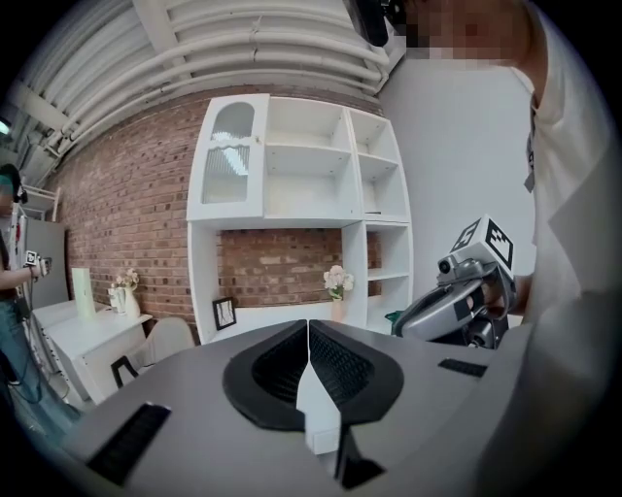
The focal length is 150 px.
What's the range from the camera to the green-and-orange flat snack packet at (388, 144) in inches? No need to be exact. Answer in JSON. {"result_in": null}
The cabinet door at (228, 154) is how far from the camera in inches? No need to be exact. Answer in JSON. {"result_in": 19}
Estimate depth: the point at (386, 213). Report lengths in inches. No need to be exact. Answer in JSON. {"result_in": 31}
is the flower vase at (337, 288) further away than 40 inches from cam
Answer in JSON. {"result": false}
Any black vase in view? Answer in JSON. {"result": false}
